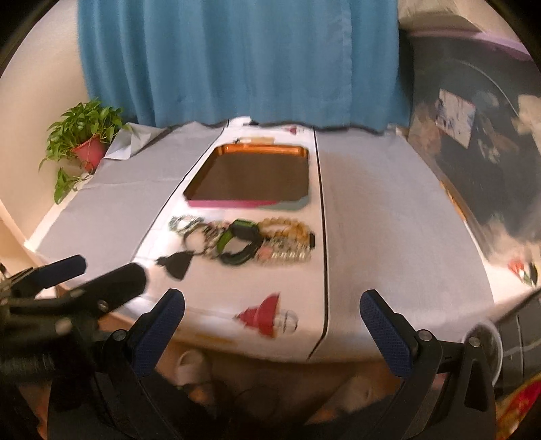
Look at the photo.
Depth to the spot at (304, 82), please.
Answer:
approx. 521 millimeters
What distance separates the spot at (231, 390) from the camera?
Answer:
approx. 552 millimeters
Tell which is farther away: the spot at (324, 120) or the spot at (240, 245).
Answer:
the spot at (324, 120)
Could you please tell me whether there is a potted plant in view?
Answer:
Yes, there is a leafy green plant in a red pot on the left.
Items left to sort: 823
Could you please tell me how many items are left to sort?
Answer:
There are 823 items left to sort.
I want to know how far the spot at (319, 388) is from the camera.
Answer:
approx. 552 millimeters
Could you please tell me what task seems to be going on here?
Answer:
The gripper seems to be about to pick up the small items on the table, perhaps to put them in the brown tray.
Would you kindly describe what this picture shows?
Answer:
A black gripper reaches over a table with a white strip down the middle, holding a brown tray and several small, colourful band-like items, with a blue curtain behind.
